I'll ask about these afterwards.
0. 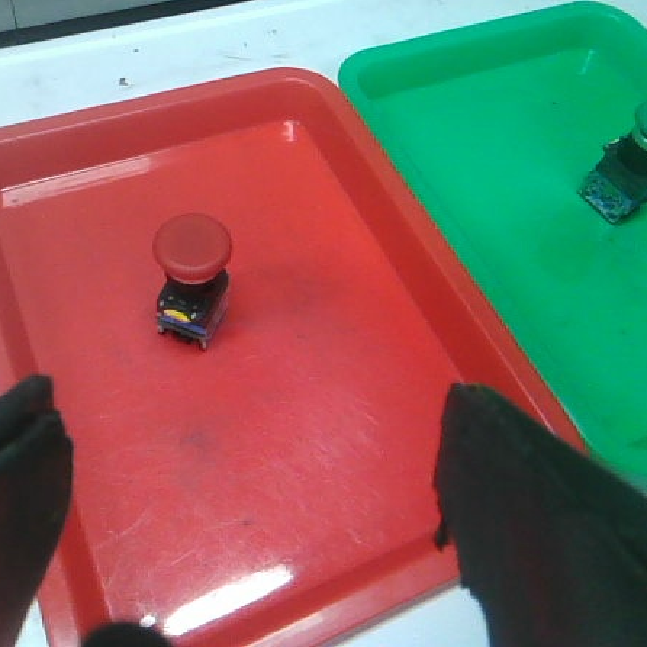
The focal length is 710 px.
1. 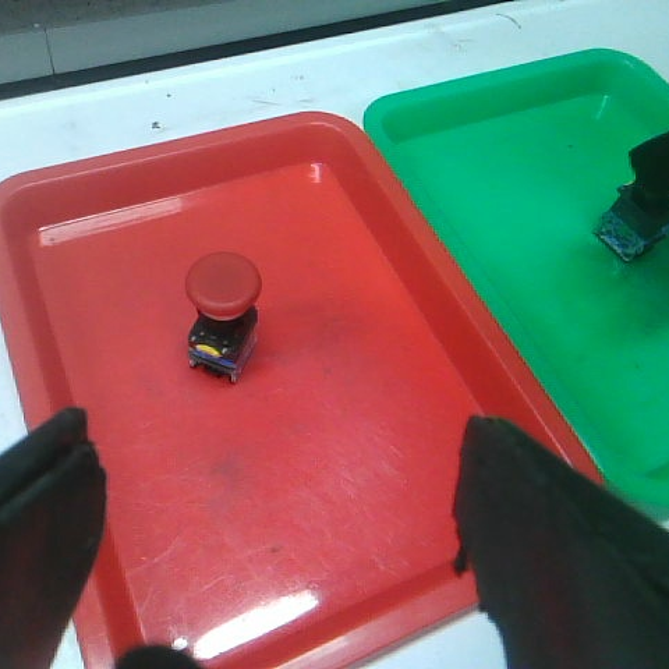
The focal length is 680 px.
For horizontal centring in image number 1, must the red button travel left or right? right
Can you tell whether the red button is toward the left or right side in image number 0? left
